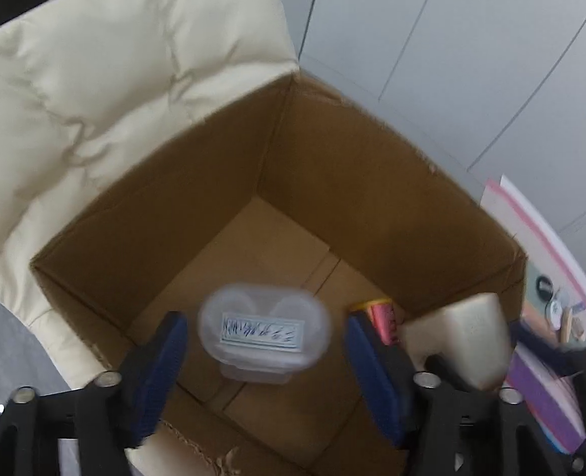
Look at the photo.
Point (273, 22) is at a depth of 13.3 in.
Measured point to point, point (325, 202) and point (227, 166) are 5.2 in apart.
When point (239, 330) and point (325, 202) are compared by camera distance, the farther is point (325, 202).
